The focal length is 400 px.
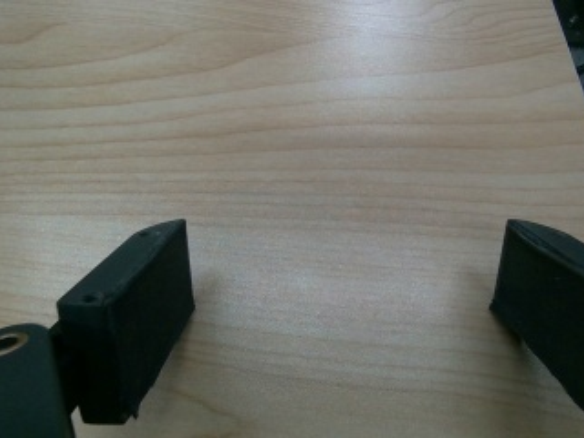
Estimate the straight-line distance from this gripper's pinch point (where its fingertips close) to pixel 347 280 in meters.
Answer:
0.012

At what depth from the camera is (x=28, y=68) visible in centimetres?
15.0

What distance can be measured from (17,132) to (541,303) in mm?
158

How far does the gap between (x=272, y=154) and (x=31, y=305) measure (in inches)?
3.06

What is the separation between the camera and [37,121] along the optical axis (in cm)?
13.7

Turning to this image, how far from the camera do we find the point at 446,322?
98mm

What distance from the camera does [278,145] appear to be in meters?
0.127

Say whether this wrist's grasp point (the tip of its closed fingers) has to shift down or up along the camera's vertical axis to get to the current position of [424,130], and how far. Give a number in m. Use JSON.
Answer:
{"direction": "up", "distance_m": 0.035}

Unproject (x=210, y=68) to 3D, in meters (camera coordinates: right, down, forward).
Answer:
(-0.029, -0.055, 0.146)

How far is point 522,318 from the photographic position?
7.7 cm

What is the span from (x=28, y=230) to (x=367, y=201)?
0.098m

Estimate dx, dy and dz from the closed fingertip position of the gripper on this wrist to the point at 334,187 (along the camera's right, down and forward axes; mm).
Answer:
(-1, -16, 7)

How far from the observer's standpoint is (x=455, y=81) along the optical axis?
137 millimetres

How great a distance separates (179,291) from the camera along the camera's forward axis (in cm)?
8.3

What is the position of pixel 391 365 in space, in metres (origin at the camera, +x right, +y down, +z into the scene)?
(0.024, 0.035, 0.094)

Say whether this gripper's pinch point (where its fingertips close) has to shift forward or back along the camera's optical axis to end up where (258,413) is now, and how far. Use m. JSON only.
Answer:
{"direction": "back", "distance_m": 0.021}

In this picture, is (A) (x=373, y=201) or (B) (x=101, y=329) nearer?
(B) (x=101, y=329)

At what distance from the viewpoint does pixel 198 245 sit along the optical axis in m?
0.112

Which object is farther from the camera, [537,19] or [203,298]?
[537,19]

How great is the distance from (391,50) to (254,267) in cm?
9.7

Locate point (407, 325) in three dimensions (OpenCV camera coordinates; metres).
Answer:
(0.029, 0.027, 0.098)

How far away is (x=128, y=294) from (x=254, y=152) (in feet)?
0.233

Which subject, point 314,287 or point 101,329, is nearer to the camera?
point 101,329

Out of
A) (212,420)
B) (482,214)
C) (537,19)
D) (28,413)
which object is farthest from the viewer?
(537,19)

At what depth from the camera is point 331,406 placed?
0.297ft

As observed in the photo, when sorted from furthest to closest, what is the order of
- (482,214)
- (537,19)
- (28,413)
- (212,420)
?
(537,19), (482,214), (212,420), (28,413)

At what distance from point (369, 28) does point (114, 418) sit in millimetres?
150
